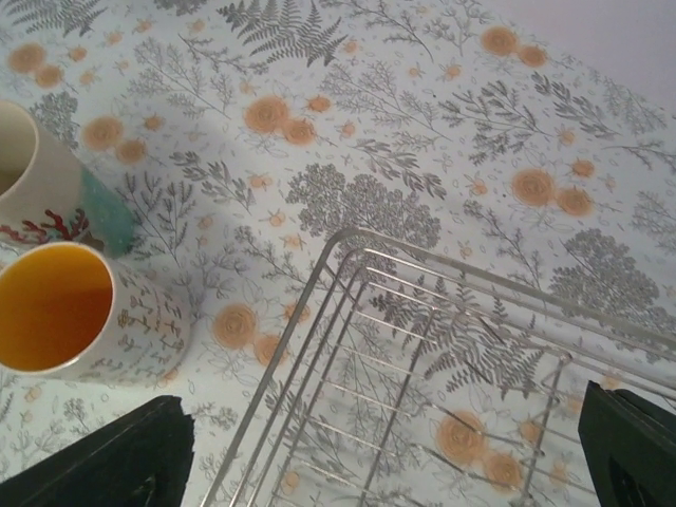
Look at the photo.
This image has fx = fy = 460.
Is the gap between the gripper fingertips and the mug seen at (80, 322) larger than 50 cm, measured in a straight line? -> no
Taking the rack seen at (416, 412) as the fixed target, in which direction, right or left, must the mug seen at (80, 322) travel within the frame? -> right
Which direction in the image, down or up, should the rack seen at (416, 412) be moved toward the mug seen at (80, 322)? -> up
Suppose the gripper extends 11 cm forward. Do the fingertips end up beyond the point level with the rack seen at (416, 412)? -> no
